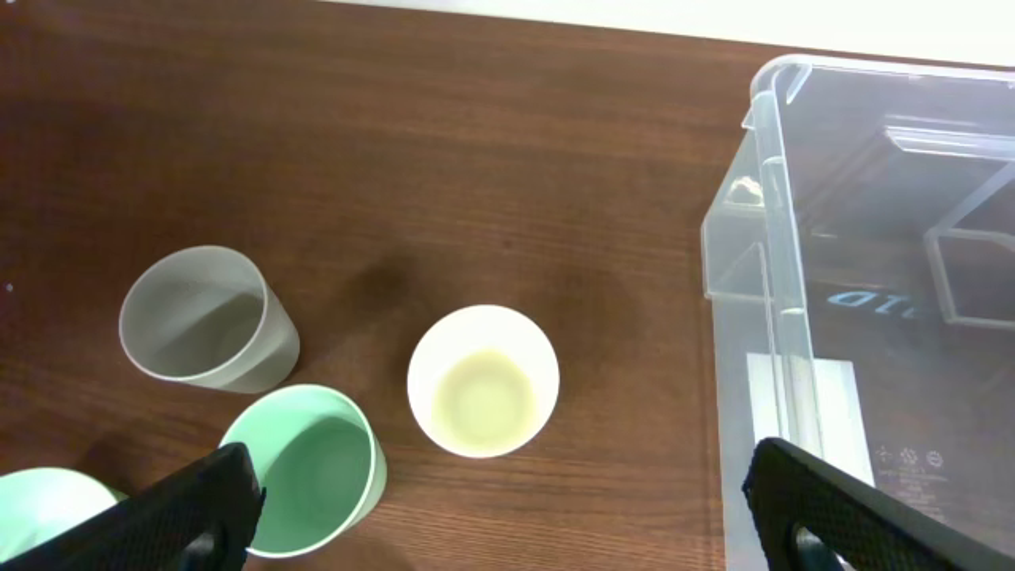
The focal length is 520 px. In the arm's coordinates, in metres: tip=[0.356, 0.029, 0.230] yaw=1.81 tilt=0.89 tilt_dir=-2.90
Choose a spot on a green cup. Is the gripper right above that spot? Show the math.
Green cup: pixel (305, 433)
Spot straight below the gripper: (503, 509)
Error right in the image ~ -0.119 m
Error up in the image ~ 0.039 m
Image right, in the arm's axes = (cos(yaw), sin(yaw)) = (cos(1.81), sin(1.81)) = (-0.237, 0.972)
Image up, in the arm's axes = (-sin(yaw), cos(yaw)) = (-0.972, -0.237)
Move = error right * image right + error up * image up = -0.119 * (-0.237, 0.972) + 0.039 * (-0.972, -0.237) = (-0.010, -0.125) m
New position = tip + move = (0.356, 0.029) + (-0.010, -0.125) = (0.346, -0.096) m
Length of the move = sqrt((-0.010)**2 + (-0.125)**2) = 0.125 m
Lined up (within 0.02 m)? 0.125 >= 0.02, so no
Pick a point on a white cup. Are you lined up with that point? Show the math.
White cup: pixel (210, 335)
Spot straight below the gripper: (503, 509)
Error right in the image ~ -0.197 m
Error up in the image ~ 0.103 m
Image right, in the arm's axes = (cos(yaw), sin(yaw)) = (cos(1.81), sin(1.81)) = (-0.237, 0.972)
Image up, in the arm's axes = (-sin(yaw), cos(yaw)) = (-0.972, -0.237)
Move = error right * image right + error up * image up = -0.197 * (-0.237, 0.972) + 0.103 * (-0.972, -0.237) = (-0.053, -0.216) m
New position = tip + move = (0.356, 0.029) + (-0.053, -0.216) = (0.303, -0.187) m
Length of the move = sqrt((-0.053)**2 + (-0.216)**2) = 0.222 m
Lined up (within 0.02 m)? 0.222 >= 0.02, so no
